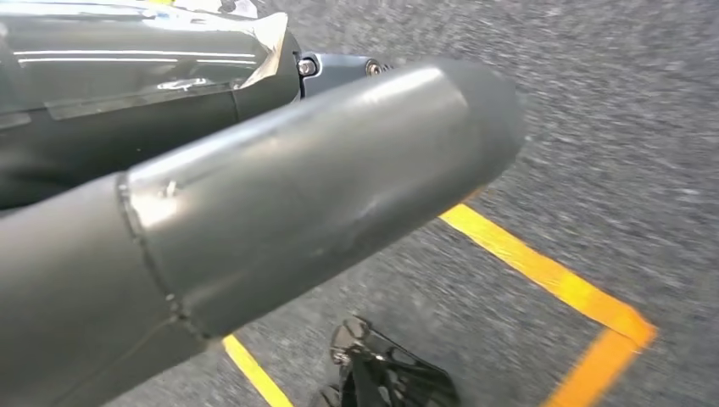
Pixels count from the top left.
Depth estimate for the surface at column 567, row 333, please. Use a full sentence.
The distance from the camera to the surface at column 567, row 333 is 556 mm.
I want to know how far the surface at column 601, row 171 is from the surface at column 556, row 222. Use a full sentence.
As the crow flies, the surface at column 601, row 171 to the surface at column 556, row 222 is 99 mm.
How far away from the viewer does the surface at column 674, row 128 sit? Use a full sentence.
The camera is separated from the surface at column 674, row 128 by 515 mm.
